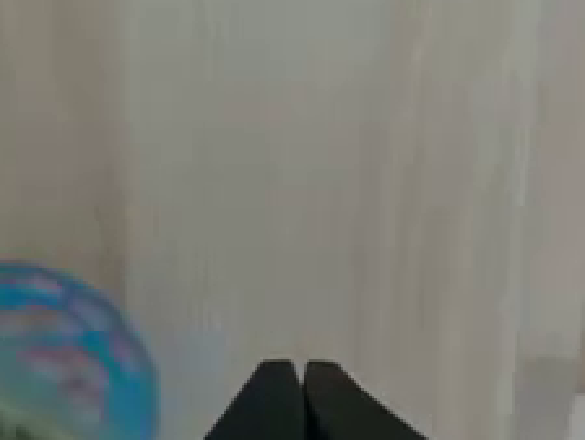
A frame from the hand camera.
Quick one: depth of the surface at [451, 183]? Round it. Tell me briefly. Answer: The estimated depth of the surface at [451, 183] from the camera is 0.19 m.
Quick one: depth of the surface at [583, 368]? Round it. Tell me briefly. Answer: The estimated depth of the surface at [583, 368] from the camera is 0.36 m.
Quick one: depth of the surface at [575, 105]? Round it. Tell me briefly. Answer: The estimated depth of the surface at [575, 105] from the camera is 0.34 m.
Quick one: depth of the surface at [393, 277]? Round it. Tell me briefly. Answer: The estimated depth of the surface at [393, 277] from the camera is 0.19 m.
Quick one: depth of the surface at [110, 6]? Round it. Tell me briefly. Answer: The estimated depth of the surface at [110, 6] from the camera is 0.18 m.
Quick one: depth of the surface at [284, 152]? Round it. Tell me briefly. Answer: The estimated depth of the surface at [284, 152] from the camera is 0.18 m.
